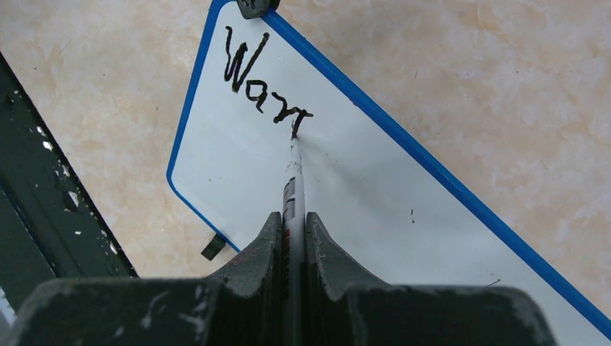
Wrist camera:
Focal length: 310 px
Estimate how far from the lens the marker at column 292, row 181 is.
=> Around 14.2 centimeters.
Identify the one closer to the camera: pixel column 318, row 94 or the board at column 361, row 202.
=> Pixel column 318, row 94 is closer.
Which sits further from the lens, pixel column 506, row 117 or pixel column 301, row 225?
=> It's pixel column 506, row 117.
